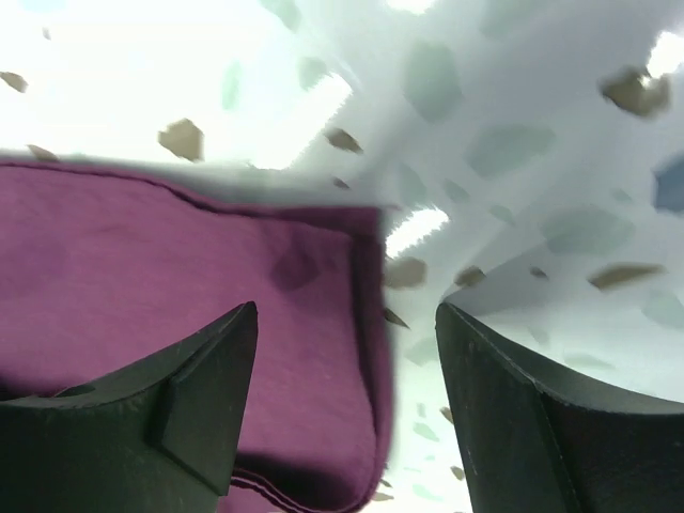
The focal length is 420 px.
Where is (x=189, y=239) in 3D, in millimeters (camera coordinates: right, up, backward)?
(-65, 9, -169)

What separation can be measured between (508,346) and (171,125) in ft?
0.411

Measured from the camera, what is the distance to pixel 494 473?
0.093 metres

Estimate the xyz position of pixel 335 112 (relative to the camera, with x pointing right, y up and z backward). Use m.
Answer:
(-0.004, 0.043, -0.119)

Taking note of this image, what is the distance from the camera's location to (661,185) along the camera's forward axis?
10.2 centimetres

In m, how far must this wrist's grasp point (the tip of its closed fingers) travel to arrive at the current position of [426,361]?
0.044

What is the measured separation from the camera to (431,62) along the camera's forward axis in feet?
0.338

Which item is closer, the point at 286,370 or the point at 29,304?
the point at 286,370

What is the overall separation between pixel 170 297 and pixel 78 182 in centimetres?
6.3

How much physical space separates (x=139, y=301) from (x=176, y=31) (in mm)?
136

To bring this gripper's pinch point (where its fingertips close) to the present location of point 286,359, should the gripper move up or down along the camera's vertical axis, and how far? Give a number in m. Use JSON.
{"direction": "down", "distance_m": 0.027}

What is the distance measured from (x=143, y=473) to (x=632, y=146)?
123 mm

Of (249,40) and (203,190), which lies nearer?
(249,40)

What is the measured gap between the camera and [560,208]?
0.114 m

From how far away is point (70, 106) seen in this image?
15.0cm

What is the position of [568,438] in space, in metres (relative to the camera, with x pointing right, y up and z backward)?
(0.032, -0.026, -0.061)

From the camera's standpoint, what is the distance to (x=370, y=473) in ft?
0.757

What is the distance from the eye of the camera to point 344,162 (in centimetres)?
12.7

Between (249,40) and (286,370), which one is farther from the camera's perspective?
(286,370)

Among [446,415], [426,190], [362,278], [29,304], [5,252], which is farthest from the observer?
[29,304]

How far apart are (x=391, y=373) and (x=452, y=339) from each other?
0.191 feet

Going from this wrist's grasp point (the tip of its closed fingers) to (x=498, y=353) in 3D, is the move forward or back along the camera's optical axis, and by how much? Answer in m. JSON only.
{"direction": "back", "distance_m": 0.052}

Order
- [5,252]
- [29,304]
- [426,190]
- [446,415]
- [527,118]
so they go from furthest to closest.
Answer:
[29,304], [5,252], [446,415], [426,190], [527,118]

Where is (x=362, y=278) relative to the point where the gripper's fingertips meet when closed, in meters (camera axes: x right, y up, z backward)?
(0.006, 0.012, -0.003)

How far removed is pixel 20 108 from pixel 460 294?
17.9 cm

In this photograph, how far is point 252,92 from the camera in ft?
0.406

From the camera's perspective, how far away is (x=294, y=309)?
0.572 feet
